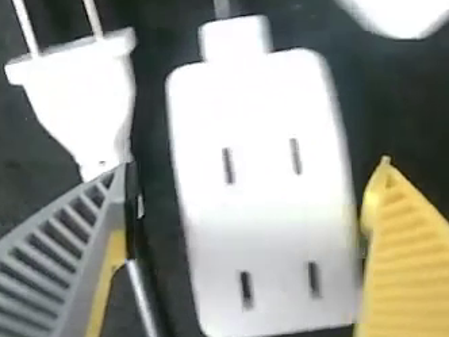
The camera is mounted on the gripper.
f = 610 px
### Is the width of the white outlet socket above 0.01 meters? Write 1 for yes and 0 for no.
1

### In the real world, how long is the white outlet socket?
0.06 meters.

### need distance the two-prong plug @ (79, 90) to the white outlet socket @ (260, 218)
0.04 meters.

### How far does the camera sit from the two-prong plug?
0.12 meters.

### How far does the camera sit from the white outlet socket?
0.11 meters.

